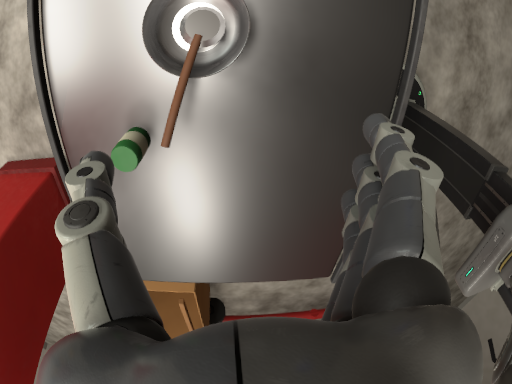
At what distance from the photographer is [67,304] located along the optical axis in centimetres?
255.3

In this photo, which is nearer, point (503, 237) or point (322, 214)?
point (503, 237)

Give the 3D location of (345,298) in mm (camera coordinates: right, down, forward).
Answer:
(31, 37, 78)

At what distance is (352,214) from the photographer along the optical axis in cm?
15.5

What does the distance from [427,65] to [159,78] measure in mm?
1596

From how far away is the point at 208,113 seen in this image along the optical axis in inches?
19.18

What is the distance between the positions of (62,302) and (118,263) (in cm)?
388.6

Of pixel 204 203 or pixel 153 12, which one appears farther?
pixel 204 203

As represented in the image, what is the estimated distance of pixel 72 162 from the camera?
0.51 m

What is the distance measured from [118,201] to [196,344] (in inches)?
26.14

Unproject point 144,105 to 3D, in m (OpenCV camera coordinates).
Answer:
(-0.227, -0.176, 0.460)

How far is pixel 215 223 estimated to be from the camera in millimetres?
667

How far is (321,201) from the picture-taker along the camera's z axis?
0.65 meters

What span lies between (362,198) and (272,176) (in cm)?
46.5

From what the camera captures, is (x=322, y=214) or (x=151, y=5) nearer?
(x=151, y=5)

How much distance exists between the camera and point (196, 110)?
18.92 inches

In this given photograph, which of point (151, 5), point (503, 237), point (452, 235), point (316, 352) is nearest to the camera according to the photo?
point (316, 352)

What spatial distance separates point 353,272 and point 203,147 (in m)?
0.49

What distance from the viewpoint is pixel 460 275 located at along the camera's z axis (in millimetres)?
507

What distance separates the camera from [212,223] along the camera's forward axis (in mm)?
666

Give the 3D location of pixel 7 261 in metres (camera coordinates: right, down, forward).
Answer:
(-1.266, 0.354, 0.804)

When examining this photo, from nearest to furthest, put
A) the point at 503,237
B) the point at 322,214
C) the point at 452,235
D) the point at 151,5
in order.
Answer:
the point at 151,5 → the point at 503,237 → the point at 322,214 → the point at 452,235

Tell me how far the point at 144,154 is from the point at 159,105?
104mm
